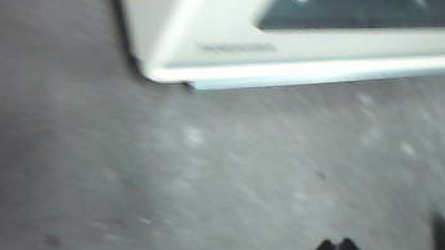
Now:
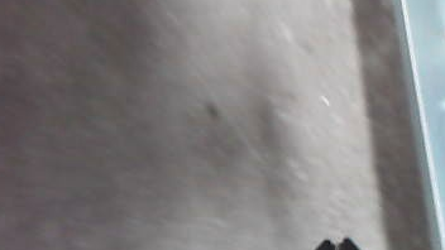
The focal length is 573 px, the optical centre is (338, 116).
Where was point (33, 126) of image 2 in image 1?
out of view
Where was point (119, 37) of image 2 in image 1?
out of view
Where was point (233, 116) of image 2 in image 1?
[70, 242]
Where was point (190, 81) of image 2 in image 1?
[35, 220]
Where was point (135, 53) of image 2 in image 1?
out of view
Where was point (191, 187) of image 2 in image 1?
out of view
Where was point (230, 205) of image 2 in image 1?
out of view
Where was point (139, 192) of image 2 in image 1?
out of view
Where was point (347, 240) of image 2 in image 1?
on the gripper
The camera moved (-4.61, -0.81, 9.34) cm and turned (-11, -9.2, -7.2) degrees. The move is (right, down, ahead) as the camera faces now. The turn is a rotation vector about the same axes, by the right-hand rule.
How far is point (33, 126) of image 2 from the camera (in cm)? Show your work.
Match in image 1: out of view, so can't triangulate
Depth by eye ~ 17.1 cm
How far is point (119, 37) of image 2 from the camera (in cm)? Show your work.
Match in image 1: out of view, so can't triangulate
Depth by eye ~ 18.6 cm
